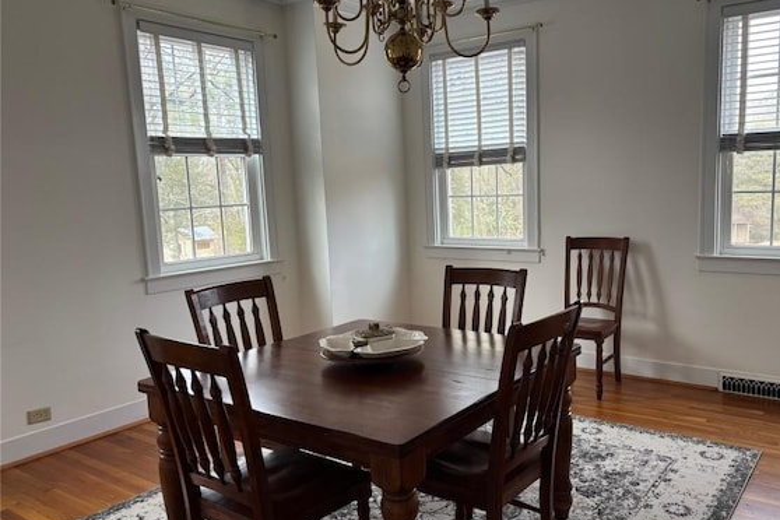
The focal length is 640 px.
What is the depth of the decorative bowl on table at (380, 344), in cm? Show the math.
Opposite edges: (319, 345), (427, 340)
Actual span: about 39.4 cm
Apparent span = sqrt((427 - 319)^2 + (345 - 340)^2) = 108 px
Distance = focal length * actual span / apparent span = 640 * 39.4 / 108 = 233.5 cm
